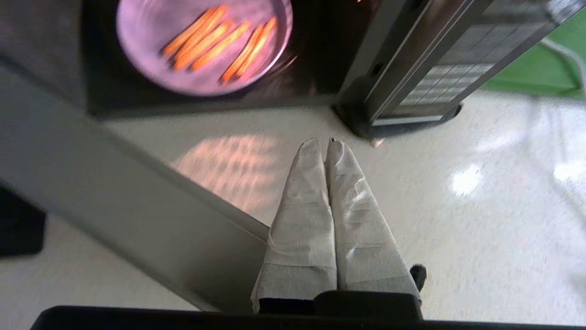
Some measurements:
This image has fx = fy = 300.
Depth-wise, which is further back, the button panel at <458, 68> or the orange sticks at <214, 38>? Tell me briefly.
=> Farther: the orange sticks
Judge whether the spot at <253, 173> lies more than 270 millimeters away from the camera. Return a boolean.
=> true
Based on this photo, what's the distance between the button panel at <458, 68> and the spot at <531, 93>? Answer in a sentence.
=> It's about 280 millimeters.
